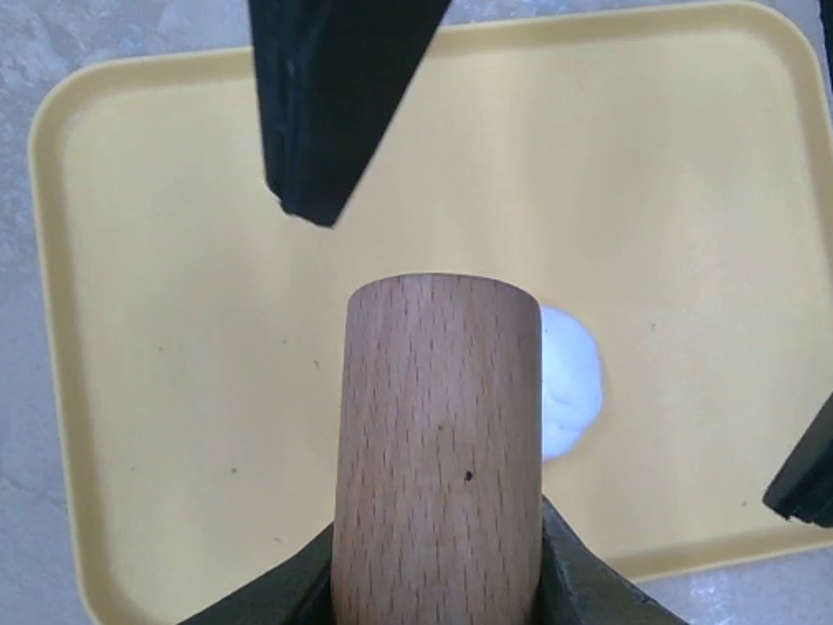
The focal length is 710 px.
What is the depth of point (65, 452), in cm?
25.7
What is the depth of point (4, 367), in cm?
26.2
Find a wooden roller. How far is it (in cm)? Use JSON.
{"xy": [435, 569], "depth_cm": 8.8}
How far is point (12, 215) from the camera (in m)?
0.266
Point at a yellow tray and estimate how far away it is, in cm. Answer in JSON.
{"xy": [605, 167], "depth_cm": 28.8}
